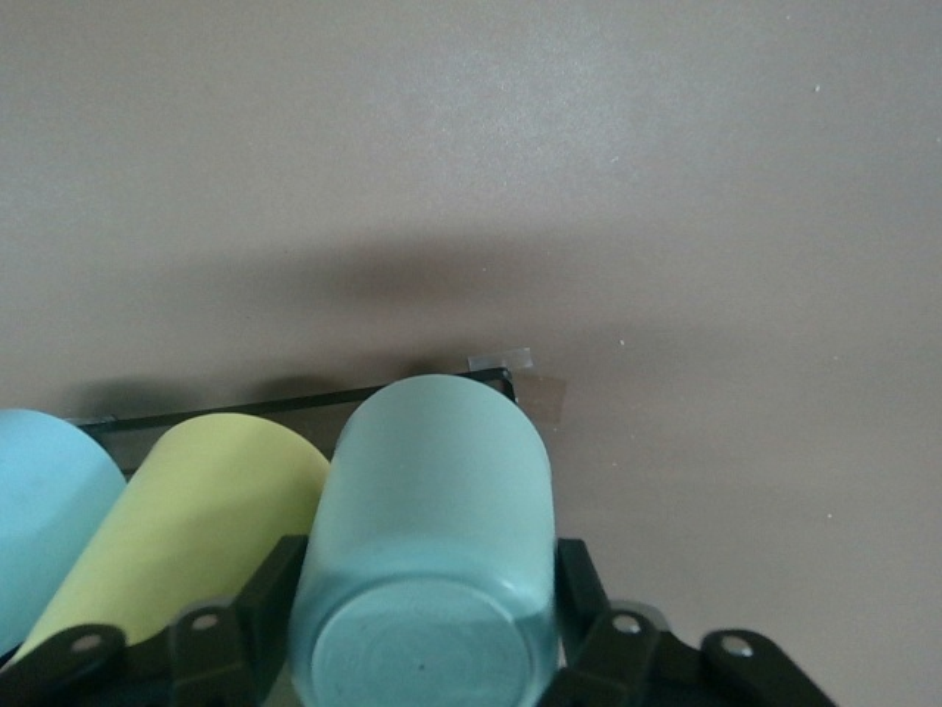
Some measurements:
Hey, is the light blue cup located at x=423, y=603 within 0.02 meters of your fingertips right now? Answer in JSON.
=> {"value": false}
